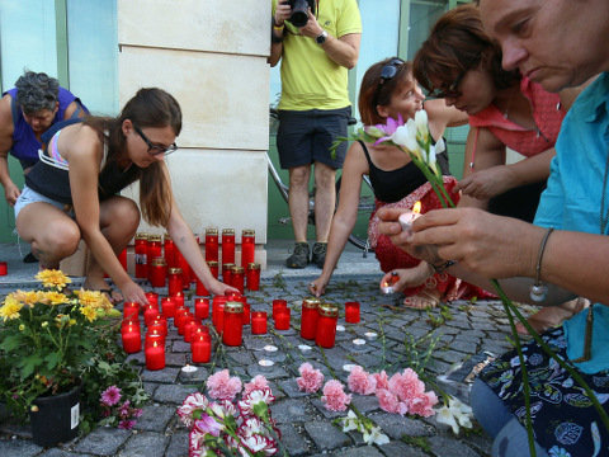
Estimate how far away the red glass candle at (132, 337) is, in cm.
224.6
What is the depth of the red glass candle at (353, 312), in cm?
290.2
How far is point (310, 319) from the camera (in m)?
2.547
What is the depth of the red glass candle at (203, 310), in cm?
279.1
